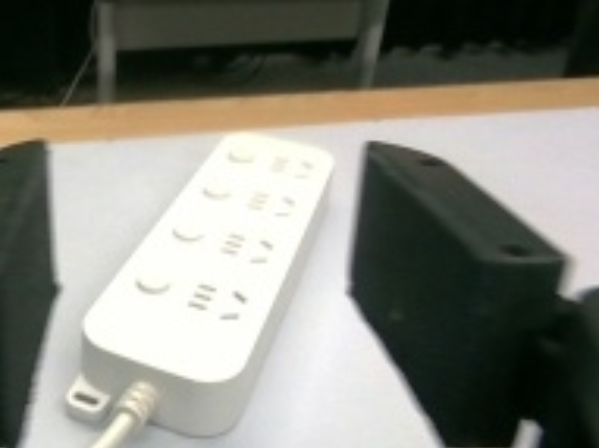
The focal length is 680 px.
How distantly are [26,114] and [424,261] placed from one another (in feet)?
1.558

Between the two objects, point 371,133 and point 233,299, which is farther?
point 371,133

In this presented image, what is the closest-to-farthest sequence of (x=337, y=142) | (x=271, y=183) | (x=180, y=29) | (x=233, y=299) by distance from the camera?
(x=233, y=299)
(x=271, y=183)
(x=337, y=142)
(x=180, y=29)

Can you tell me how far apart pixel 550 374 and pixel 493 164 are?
432 millimetres

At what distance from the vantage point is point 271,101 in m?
0.590

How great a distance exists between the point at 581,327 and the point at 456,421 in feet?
0.065

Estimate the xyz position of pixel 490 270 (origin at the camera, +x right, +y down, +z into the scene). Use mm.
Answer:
(21, 5, 84)

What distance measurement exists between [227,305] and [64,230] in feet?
0.419

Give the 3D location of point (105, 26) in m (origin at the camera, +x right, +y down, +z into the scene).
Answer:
(-0.484, -0.498, 1.645)

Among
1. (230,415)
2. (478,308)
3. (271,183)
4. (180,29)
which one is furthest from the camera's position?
(180,29)

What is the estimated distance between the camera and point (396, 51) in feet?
8.473

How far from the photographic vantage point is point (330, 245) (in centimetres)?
38.4

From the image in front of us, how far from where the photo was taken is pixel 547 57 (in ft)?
9.061

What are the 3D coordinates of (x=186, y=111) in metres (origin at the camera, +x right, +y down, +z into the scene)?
(-0.092, -0.092, 0.548)

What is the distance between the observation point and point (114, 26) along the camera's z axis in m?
1.730

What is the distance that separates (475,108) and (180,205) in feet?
1.208

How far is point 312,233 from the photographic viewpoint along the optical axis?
0.367 m

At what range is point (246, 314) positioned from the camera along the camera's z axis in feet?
0.906

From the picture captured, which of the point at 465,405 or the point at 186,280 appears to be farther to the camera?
the point at 186,280

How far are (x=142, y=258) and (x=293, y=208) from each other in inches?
3.48

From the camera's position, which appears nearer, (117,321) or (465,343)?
(465,343)

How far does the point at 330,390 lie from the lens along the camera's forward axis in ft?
0.958

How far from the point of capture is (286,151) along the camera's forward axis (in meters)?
0.403
